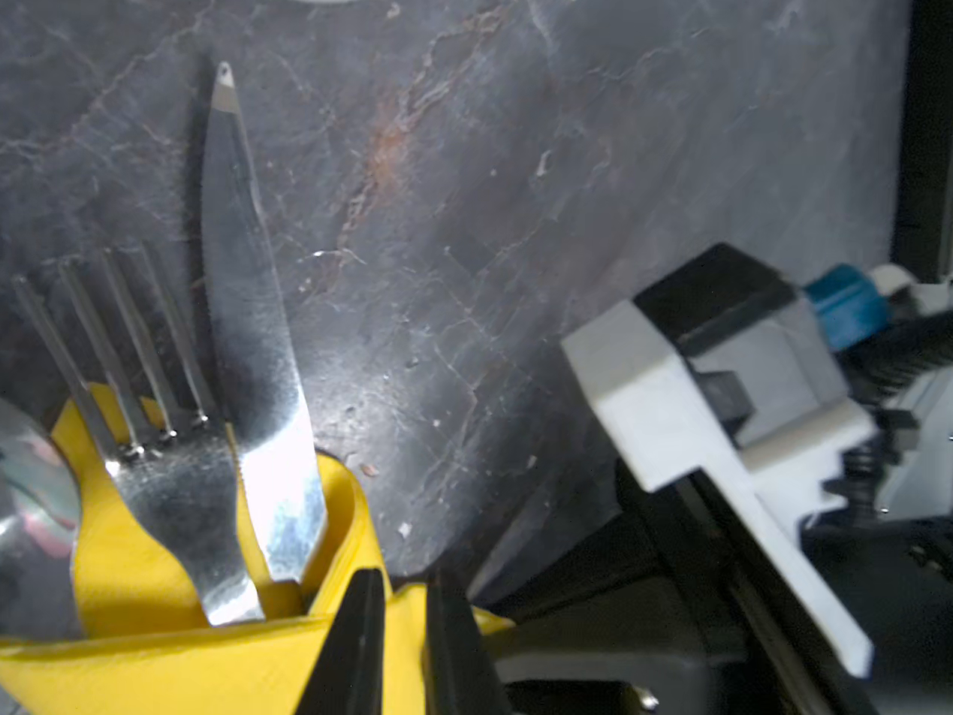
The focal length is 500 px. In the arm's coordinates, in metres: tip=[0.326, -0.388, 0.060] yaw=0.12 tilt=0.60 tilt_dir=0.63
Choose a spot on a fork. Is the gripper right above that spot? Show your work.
Fork: pixel (176, 469)
Where the gripper would land: (310, 492)
Offset right in the picture: about -0.031 m
Offset up in the picture: about 0.013 m
Picture right, in the arm's axes = (cos(yaw), sin(yaw)) = (cos(0.12), sin(0.12)) = (0.993, 0.120)
Picture up, in the arm's axes = (-sin(yaw), cos(yaw)) = (-0.120, 0.993)
Move = offset right * picture right + offset up * picture up = -0.031 * (0.993, 0.120) + 0.013 * (-0.120, 0.993) = (-0.032, 0.009) m
New position = tip + move = (0.326, -0.388) + (-0.032, 0.009) = (0.294, -0.379) m
Length of the move = sqrt((-0.032)^2 + 0.009^2) = 0.033 m
Lined up (within 0.02 m)? 0.033 >= 0.02, so no
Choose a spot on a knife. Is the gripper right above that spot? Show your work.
Knife: pixel (266, 410)
Where the gripper would land: (310, 492)
Offset right in the picture: about -0.009 m
Offset up in the picture: about 0.022 m
Picture right, in the arm's axes = (cos(yaw), sin(yaw)) = (cos(0.12), sin(0.12)) = (0.993, 0.120)
Picture up, in the arm's axes = (-sin(yaw), cos(yaw)) = (-0.120, 0.993)
Move = offset right * picture right + offset up * picture up = -0.009 * (0.993, 0.120) + 0.022 * (-0.120, 0.993) = (-0.012, 0.021) m
New position = tip + move = (0.326, -0.388) + (-0.012, 0.021) = (0.314, -0.367) m
Length of the move = sqrt((-0.012)^2 + 0.021^2) = 0.024 m
Lined up (within 0.02 m)? 0.024 >= 0.02, so no
